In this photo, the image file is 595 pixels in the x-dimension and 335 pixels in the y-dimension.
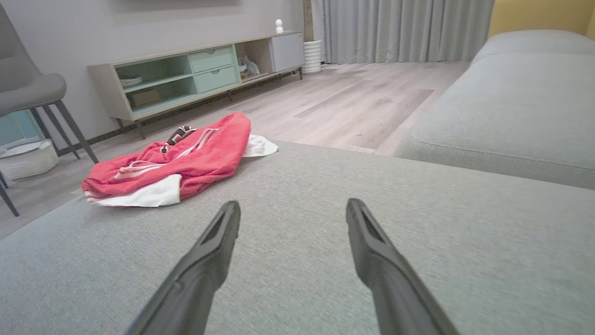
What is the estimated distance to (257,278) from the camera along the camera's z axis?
211 millimetres

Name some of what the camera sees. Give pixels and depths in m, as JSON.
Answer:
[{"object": "yellow backrest", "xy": [546, 4], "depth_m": 1.927}, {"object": "garment", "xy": [175, 162], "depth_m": 0.357}]

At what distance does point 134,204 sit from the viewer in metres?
0.323

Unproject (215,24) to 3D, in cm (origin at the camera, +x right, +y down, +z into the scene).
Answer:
(-75.7, -131.1, 248.8)

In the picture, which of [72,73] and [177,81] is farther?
[177,81]

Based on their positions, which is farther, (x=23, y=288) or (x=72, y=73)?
(x=72, y=73)

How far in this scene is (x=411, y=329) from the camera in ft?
0.197

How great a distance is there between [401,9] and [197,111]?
263.8 centimetres

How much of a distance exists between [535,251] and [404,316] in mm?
212

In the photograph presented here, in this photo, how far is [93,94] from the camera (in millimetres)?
1820

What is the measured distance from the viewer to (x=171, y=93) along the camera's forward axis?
7.129 feet

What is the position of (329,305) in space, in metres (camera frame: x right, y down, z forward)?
(0.023, 0.098, 0.182)

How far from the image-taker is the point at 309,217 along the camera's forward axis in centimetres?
27.0

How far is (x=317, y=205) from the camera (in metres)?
0.286

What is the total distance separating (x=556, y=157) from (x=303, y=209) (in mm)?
425

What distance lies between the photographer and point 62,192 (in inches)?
49.20

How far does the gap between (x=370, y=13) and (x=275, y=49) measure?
1.558 metres

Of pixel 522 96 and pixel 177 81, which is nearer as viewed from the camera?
pixel 522 96
